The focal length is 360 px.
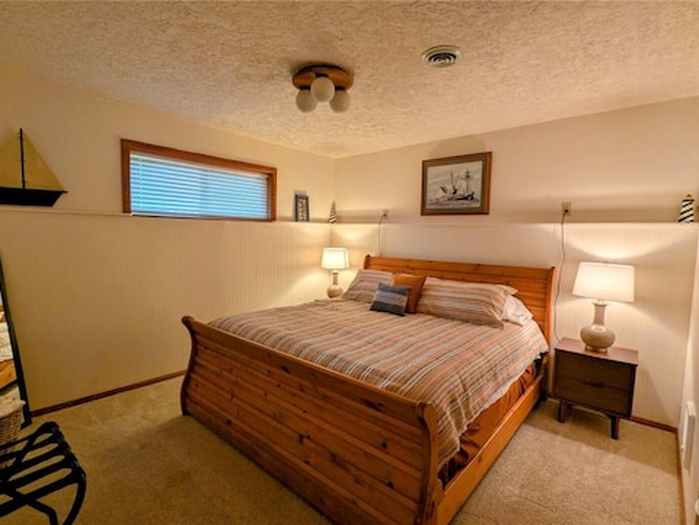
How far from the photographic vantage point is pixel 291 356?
201 cm

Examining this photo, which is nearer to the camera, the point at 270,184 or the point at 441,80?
the point at 441,80

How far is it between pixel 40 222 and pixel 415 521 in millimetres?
3009

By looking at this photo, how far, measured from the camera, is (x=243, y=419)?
2213 mm

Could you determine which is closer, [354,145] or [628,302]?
[628,302]

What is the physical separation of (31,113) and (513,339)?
370 centimetres

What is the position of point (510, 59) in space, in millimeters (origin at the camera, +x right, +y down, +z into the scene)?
(909, -1151, 2072)

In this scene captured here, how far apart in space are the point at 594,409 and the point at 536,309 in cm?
83

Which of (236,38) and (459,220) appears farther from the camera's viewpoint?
(459,220)

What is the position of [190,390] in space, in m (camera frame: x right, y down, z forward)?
(-1.17, 0.94, 2.64)

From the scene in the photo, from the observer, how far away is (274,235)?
4.08 m

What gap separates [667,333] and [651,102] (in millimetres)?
1659

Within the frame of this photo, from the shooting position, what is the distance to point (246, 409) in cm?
220

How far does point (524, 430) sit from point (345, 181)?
330 cm

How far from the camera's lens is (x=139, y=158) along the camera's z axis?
308cm

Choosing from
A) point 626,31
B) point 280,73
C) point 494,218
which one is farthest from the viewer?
point 494,218

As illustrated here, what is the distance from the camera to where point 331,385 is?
1.75 meters

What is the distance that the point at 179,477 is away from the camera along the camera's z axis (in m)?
2.00

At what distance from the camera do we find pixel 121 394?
116 inches

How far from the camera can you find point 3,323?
7.75 feet

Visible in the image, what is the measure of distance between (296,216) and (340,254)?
69cm

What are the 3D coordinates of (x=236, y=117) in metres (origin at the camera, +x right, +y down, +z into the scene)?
(-1.00, -1.27, 3.16)

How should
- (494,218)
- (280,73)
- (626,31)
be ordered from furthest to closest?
(494,218), (280,73), (626,31)
